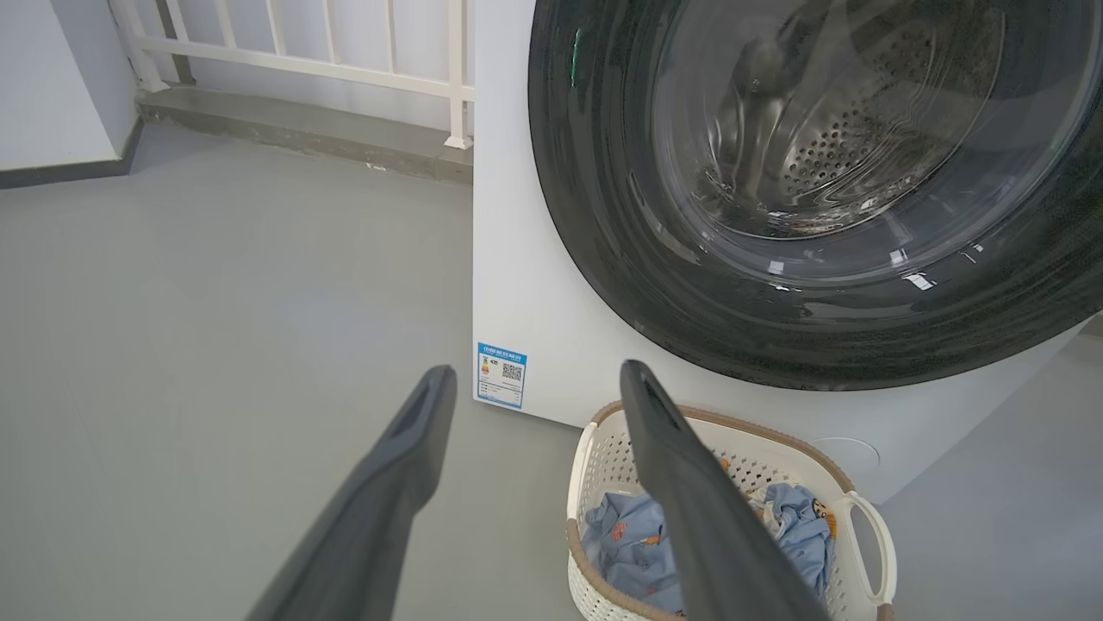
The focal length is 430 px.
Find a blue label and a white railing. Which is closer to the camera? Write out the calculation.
Blue label: pixel (501, 375), depth: about 54.7 cm
White railing: pixel (347, 72), depth: about 112.6 cm
Compare the depths: 54.7 < 112.6
Closer: blue label
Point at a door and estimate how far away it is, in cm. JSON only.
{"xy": [602, 258], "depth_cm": 37.8}
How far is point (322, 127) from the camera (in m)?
1.207
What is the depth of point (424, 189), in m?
1.133
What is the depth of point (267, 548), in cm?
43.4
